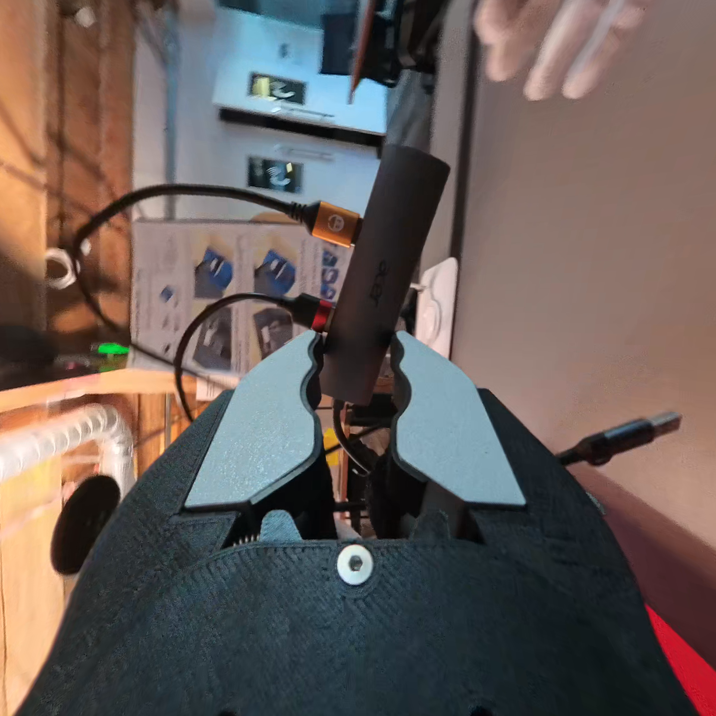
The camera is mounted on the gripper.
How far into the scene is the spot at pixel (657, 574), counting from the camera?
Approximately 20.5 centimetres

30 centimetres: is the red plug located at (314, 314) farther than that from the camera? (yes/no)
No

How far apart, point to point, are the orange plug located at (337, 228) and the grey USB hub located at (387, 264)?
Approximately 2.7 centimetres

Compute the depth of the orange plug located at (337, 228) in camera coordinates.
Approximately 13.0 centimetres

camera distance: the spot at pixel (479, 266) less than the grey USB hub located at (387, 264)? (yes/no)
No

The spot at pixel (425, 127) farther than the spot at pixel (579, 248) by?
Approximately 250.1 centimetres

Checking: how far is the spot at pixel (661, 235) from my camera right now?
Approximately 21.4 centimetres

